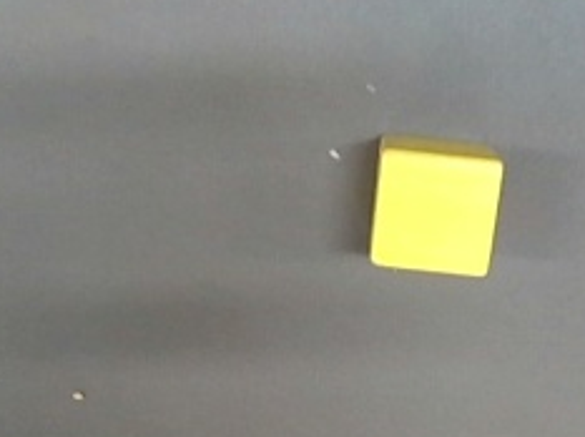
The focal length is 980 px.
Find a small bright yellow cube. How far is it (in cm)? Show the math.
Pixel: (435, 209)
Opposite edges: (429, 269), (443, 142)
Span in pixels = sqrt((443 - 429)^2 + (269 - 142)^2) = 128 px
True span: about 5.2 cm
Depth = focal length * true span / span in pixels = 980 * 5.2 / 128 = 39.8 cm
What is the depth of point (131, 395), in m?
0.474
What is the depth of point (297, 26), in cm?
42.0
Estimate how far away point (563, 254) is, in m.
0.450
